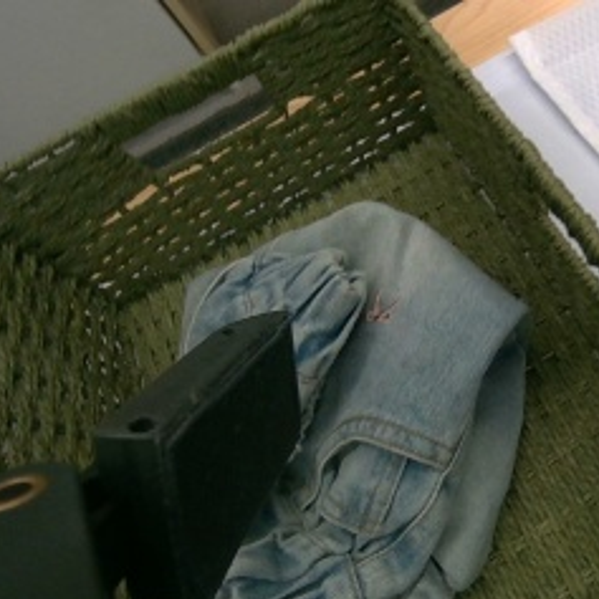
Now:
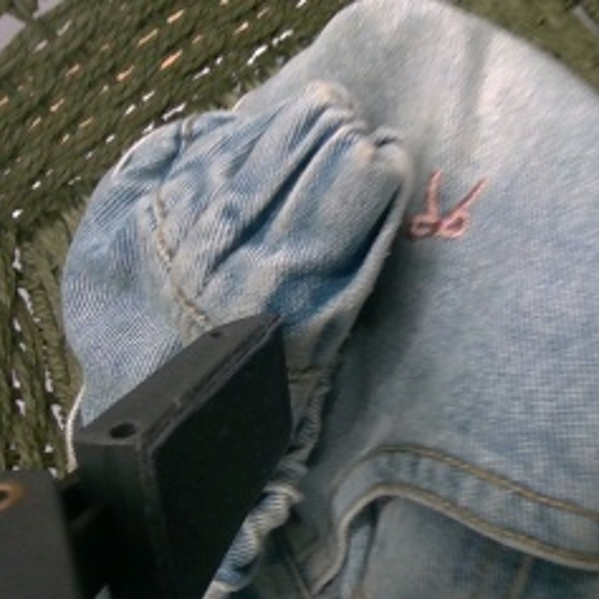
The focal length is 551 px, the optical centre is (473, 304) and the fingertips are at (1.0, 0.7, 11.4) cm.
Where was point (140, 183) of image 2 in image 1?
[234, 288]
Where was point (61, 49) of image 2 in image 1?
[175, 201]
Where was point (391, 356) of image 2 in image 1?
[352, 378]
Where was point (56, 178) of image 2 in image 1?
[149, 271]
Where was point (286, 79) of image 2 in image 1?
[309, 235]
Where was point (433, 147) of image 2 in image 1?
[380, 279]
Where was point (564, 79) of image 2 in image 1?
[444, 250]
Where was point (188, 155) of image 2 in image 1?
[262, 277]
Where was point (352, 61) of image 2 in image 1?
[344, 232]
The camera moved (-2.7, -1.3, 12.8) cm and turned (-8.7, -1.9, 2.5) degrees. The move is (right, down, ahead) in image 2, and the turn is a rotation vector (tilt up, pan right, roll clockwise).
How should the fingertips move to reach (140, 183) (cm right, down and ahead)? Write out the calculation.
In image 1: (234, 288)
Lens distortion: small
With the camera's turn undone = (234, 288) rotated by (8.7, 1.9, -2.5) degrees = (250, 214)
Disparity in x = 250 - 140 = 110 px
Pixels from centre = 250 - 473 = -223 px
Depth = (focal length · move right - pixels from centre · move ahead) / disparity = (551 · (-2.7) - (-223) · 12.8) / 110 = (-1487.7 - (-2854.4)) / 110 = 1366.7 / 110 = 12.4 cm
Right of the camera = (x - centre x) · depth / focal length = (140 - 473) · 12.4 / 551 = -7.5 cm
Down from the camera = (y - centre y) · depth / focal length = (183 - 304) · 12.4 / 551 = -2.7 cm
Offset = (right, down, depth) - fingertips = (-7.5, -2.7, 12.4) - (1.0, 0.7, 11.4) = (-8.5, -3.4, 1.0) cm
If I closed now, would that point be between the fingertips? no
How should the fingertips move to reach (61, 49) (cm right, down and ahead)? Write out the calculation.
In image 1: (175, 201)
Lens distortion: small
With the camera's turn undone = (175, 201) rotated by (8.7, 1.9, -2.5) degrees = (181, 127)
Disparity in x = 181 - 61 = 120 px
Pixels from centre = 181 - 473 = -292 px
Depth = (focal length · move right - pixels from centre · move ahead) / disparity = (551 · (-2.7) - (-292) · 12.8) / 120 = (-1487.7 - (-3737.6)) / 120 = 2249.9 / 120 = 18.7 cm
Right of the camera ≈ -14.1 cm
Down from the camera ≈ -8.8 cm
Offset = (right, down, depth) - fingertips = (-14.1, -8.8, 18.7) - (1.0, 0.7, 11.4) = (-15.1, -9.5, 7.3) cm
If I closed now, would that point be between the fingertips? no
